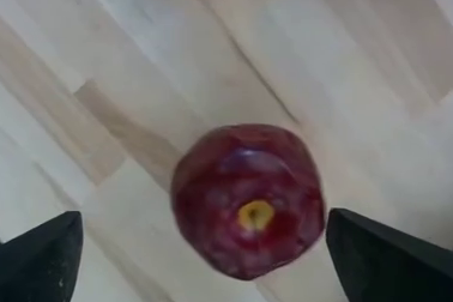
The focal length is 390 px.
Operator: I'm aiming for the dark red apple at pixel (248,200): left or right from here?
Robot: right
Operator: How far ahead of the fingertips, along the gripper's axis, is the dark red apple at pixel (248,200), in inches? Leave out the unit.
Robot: 1.5
